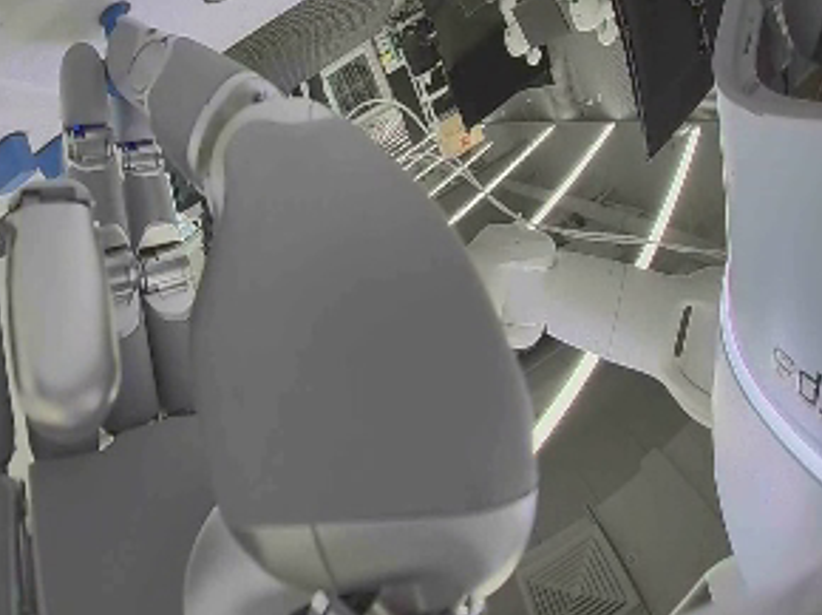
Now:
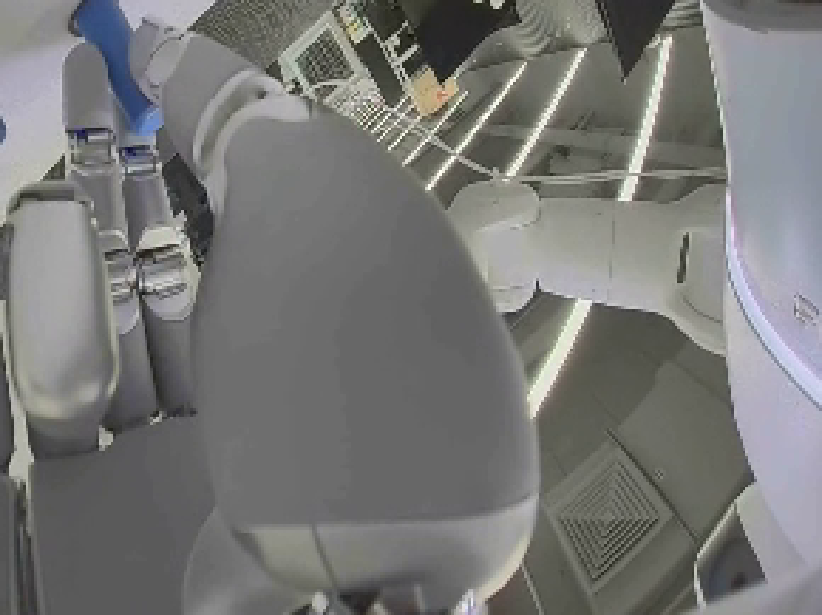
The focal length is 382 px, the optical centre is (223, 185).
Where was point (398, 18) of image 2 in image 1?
[432, 56]
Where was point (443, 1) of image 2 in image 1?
[480, 48]
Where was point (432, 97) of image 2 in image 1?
[456, 142]
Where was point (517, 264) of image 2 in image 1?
[529, 307]
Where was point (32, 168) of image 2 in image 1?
hidden
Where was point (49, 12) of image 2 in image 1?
out of view
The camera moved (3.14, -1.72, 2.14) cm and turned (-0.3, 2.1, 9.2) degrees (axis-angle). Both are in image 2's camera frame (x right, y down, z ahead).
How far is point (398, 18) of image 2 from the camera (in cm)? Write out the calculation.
Same point in image 1: (432, 56)
Lens distortion: too large to triangulate
Depth by eye ≈ 288.4 cm
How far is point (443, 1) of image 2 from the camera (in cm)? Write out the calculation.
Same point in image 1: (480, 48)
Lens distortion: too large to triangulate
Depth by eye ≈ 263.4 cm
